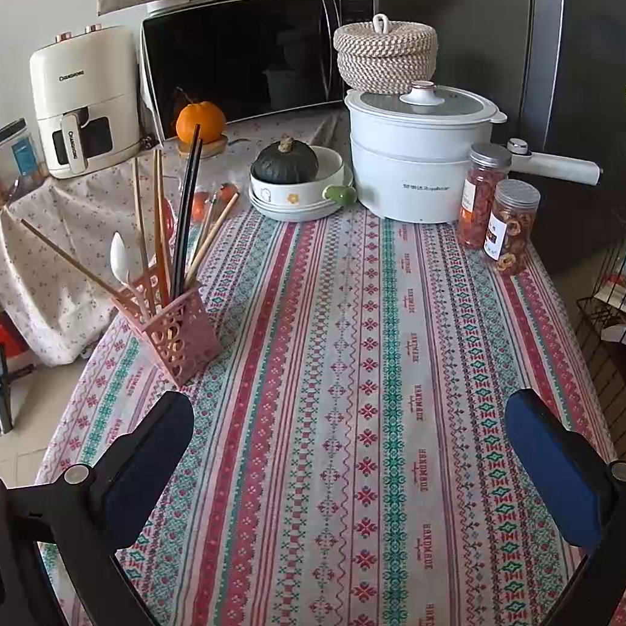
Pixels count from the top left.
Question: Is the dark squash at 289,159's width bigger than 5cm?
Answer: Yes

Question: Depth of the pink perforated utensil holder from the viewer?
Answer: 34.1cm.

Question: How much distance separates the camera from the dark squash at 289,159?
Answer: Its depth is about 53.3cm.

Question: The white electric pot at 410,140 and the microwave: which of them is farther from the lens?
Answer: The more distant is the microwave.

